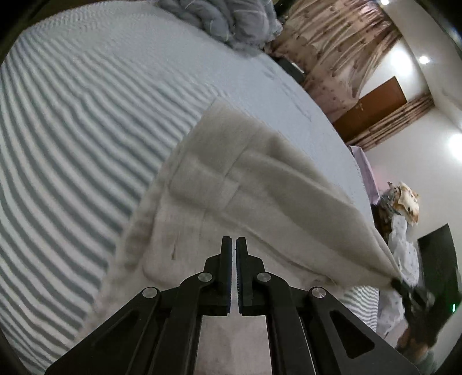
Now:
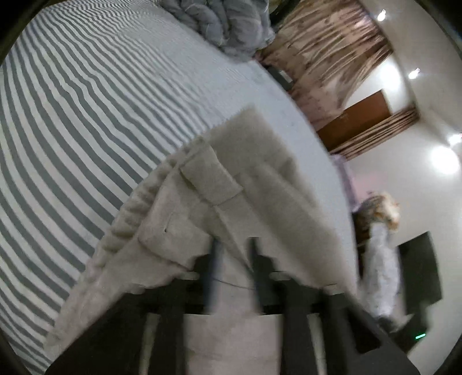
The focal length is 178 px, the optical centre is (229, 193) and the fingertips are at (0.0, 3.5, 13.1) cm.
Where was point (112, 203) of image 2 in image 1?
[113, 231]
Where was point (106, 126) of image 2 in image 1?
[103, 144]
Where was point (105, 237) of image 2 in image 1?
[110, 269]
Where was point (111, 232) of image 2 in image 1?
[115, 264]
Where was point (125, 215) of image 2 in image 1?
[126, 245]
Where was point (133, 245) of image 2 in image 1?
[138, 275]
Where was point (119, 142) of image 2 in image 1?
[120, 160]
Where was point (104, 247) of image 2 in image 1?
[110, 280]
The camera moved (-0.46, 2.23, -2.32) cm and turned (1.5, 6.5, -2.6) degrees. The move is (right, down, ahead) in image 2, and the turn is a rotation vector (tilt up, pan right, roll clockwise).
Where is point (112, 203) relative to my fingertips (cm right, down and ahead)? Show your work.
Match in image 1: (113, 231)
Lens distortion: too large to triangulate
Depth ~ 13.8 cm
Right of the camera ~ -10.8 cm
Down from the camera ~ 0.9 cm
From the fingertips = (right, down, depth) - fingertips = (-10.8, 0.9, 13.8) - (0.0, 3.5, 13.1) = (-10.8, -2.6, 0.7) cm
Between the fingers? no
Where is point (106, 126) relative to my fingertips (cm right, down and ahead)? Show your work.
Match in image 1: (103, 144)
Lens distortion: too large to triangulate
Depth ~ 15.5 cm
Right of the camera ~ -14.0 cm
Down from the camera ~ -7.7 cm
From the fingertips = (right, down, depth) - fingertips = (-14.0, -7.7, 15.5) - (0.0, 3.5, 13.1) = (-14.0, -11.2, 2.4) cm
Between the fingers? no
